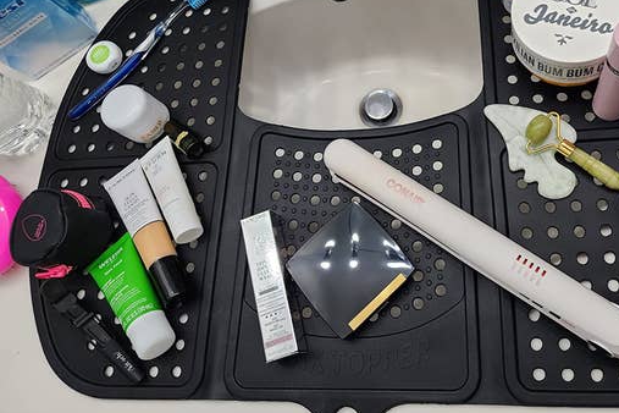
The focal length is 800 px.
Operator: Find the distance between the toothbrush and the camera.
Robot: Looks like 752 mm.
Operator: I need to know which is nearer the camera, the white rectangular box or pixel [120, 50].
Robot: the white rectangular box
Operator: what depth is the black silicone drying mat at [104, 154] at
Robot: Approximately 715 mm.
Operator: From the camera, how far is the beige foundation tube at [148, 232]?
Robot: 654 mm or so.
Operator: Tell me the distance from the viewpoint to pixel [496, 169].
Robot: Looks like 650 mm.
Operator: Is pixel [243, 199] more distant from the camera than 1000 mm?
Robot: No
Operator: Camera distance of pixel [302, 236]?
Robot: The depth is 654 mm.
